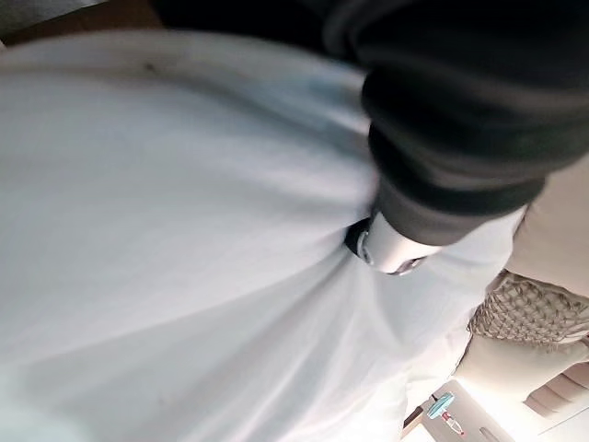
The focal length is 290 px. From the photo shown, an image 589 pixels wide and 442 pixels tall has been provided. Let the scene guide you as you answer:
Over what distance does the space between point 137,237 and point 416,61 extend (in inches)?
4.35

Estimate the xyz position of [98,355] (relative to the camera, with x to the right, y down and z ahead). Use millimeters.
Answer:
(-86, 50, 122)

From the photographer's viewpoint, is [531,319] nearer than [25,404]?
No

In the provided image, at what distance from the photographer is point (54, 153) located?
9.9 centimetres

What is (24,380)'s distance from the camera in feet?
0.369

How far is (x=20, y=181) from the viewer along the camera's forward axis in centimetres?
9.7

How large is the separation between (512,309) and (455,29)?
86.6 cm

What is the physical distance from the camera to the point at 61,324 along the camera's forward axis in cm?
11.0

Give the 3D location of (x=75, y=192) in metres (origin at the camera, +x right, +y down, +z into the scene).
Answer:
(-0.081, -0.016, 0.104)

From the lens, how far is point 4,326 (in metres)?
0.102

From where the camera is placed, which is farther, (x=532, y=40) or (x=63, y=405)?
(x=63, y=405)

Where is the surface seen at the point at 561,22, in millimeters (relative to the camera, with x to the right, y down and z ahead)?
(56, -46, 61)

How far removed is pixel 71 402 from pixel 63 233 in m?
0.072

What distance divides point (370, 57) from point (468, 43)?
2.9 cm

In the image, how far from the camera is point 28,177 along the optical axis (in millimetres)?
98

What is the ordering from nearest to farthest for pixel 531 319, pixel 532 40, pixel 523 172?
pixel 532 40, pixel 523 172, pixel 531 319

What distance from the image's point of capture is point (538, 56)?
0.061 m

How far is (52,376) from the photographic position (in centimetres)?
11.5

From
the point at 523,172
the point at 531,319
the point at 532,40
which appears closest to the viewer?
the point at 532,40

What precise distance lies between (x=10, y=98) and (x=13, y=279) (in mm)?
64

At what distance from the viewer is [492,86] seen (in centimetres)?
8.9

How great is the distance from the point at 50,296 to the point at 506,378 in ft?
4.067
